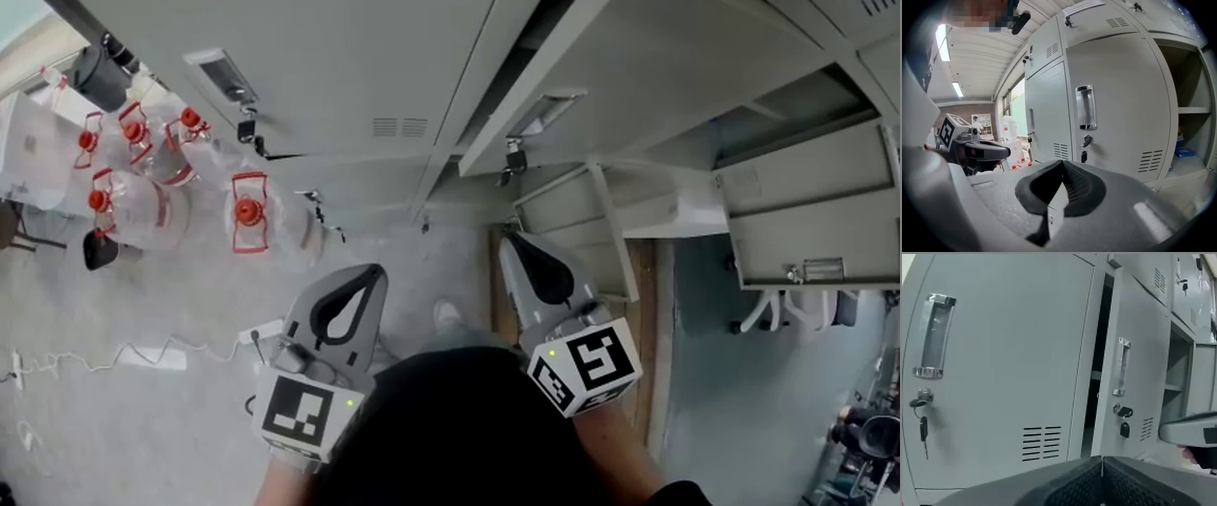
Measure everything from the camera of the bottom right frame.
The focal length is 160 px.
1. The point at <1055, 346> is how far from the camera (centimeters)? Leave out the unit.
26.6
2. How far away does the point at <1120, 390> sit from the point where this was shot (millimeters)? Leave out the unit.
282
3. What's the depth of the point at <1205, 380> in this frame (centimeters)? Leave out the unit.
49.9
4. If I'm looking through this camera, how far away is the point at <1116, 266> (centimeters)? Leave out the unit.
28.4
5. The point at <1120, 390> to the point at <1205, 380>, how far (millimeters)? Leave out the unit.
551
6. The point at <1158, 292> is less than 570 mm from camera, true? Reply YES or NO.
YES
